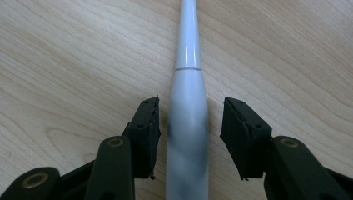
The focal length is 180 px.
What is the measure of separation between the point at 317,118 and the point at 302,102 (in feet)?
0.053

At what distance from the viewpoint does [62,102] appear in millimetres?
115

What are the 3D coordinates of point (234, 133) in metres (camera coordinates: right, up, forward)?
(0.027, -0.016, 0.083)

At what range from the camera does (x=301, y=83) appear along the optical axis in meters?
0.126

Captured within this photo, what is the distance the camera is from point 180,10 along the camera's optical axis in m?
0.121

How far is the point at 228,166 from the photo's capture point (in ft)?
0.400

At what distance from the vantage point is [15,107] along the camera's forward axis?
0.369 feet

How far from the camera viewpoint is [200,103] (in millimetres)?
89

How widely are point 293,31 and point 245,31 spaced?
0.035m

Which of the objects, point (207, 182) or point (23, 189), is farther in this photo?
point (207, 182)

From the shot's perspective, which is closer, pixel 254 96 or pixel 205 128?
pixel 205 128

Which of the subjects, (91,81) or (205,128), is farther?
(91,81)

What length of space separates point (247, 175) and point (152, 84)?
0.249ft

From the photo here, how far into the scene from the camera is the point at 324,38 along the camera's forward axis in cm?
12.7

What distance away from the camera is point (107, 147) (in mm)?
64

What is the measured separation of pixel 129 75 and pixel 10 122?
79 millimetres

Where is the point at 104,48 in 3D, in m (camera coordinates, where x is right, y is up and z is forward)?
(-0.046, 0.033, 0.117)
